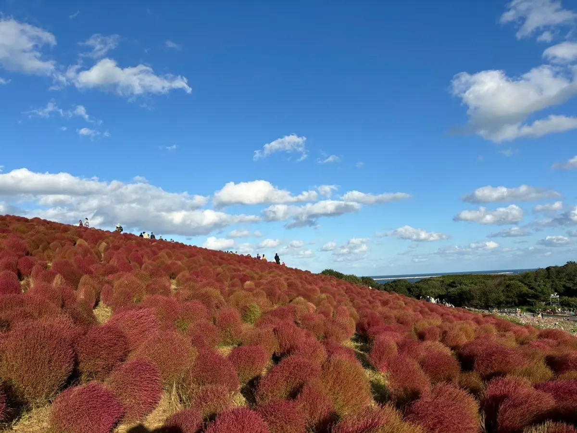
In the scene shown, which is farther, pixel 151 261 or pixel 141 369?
pixel 151 261

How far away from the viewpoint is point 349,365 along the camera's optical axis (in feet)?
18.6

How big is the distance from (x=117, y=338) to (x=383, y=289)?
4506 centimetres

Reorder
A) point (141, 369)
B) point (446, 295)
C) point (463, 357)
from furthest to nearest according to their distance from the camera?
point (446, 295), point (463, 357), point (141, 369)

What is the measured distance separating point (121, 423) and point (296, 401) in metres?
1.96

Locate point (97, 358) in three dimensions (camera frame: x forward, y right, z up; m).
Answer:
(4.81, -2.36, -1.75)

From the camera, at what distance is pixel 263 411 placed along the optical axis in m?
4.29

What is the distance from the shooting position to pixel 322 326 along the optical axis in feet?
29.2

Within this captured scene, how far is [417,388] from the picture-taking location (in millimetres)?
5930

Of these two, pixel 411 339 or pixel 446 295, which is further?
pixel 446 295

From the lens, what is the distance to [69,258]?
11.1 metres

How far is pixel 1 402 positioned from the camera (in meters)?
3.71

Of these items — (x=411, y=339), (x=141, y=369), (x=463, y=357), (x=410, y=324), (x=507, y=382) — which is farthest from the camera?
(x=410, y=324)

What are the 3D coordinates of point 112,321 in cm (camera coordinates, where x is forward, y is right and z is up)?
(572, -260, -154)

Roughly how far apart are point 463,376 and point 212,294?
217 inches

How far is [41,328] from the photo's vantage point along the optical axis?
4.47 meters

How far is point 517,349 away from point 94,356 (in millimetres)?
8107

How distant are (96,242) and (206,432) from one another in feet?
46.9

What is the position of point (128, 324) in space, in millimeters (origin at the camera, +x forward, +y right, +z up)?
(5723, -2363, -1591)

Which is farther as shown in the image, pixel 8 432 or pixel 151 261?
pixel 151 261

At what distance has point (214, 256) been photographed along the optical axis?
19672mm

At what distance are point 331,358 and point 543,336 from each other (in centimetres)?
1015

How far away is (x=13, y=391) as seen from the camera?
4125 mm
